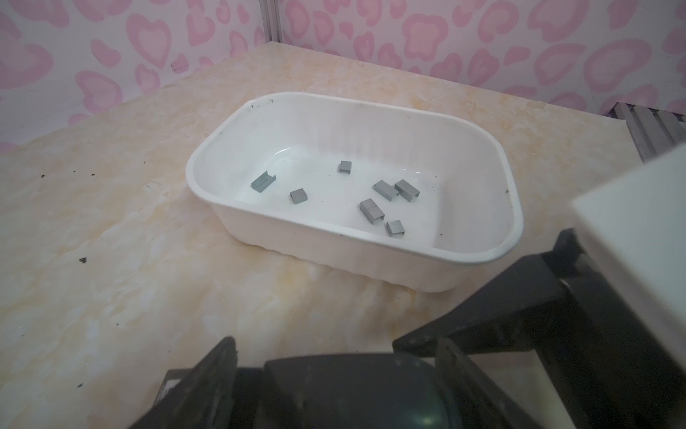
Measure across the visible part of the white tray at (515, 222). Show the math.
Real span ~ 24.4 cm
Edges: (203, 142), (523, 226)
Span in the image = sqrt((523 - 203)**2 + (226 - 142)**2) = 331 px
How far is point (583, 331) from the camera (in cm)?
9.1
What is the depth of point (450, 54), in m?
0.485
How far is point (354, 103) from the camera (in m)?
0.249
